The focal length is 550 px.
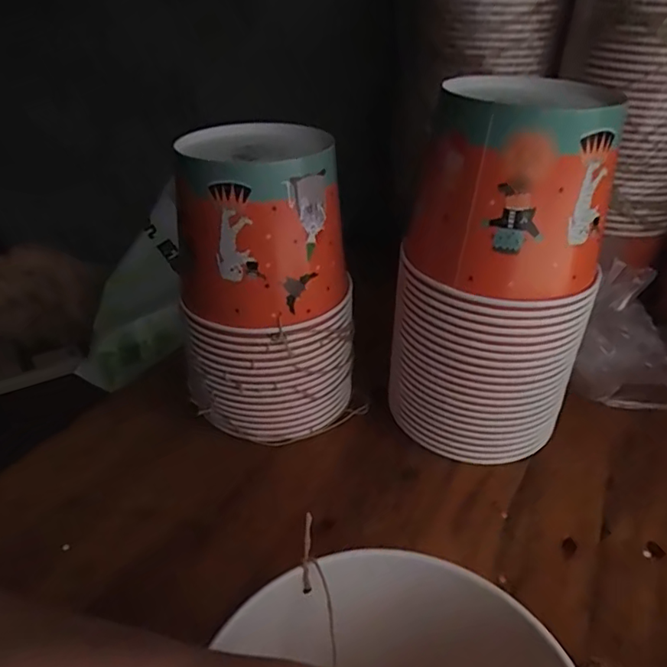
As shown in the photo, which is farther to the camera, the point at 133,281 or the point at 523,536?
the point at 133,281

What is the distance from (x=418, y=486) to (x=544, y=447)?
0.130 meters

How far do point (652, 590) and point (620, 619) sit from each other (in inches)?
1.46

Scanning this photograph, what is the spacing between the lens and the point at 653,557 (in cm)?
42.0

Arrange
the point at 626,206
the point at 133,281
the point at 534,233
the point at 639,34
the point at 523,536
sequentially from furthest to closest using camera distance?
the point at 133,281 > the point at 626,206 > the point at 639,34 > the point at 523,536 > the point at 534,233

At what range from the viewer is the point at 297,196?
41.2 centimetres

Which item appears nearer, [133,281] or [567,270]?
[567,270]

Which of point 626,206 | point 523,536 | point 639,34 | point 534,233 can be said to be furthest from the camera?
point 626,206

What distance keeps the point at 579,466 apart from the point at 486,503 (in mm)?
98

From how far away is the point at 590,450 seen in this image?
507 millimetres

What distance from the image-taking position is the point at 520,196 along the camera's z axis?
1.208 ft

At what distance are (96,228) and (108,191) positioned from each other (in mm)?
146

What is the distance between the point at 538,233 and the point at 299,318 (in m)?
0.195

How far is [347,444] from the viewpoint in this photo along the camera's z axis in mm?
512

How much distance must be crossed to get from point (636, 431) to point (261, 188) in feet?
1.373

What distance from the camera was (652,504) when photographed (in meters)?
0.460

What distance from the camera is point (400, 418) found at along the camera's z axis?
532 mm

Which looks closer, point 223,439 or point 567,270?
point 567,270

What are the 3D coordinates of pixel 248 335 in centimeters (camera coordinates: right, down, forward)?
(-7.0, 0.2, 45.6)

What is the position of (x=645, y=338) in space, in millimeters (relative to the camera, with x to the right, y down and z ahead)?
(294, 5, 515)

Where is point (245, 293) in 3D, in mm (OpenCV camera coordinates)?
(-70, -32, 437)

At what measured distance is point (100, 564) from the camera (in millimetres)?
424

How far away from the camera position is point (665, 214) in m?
0.585
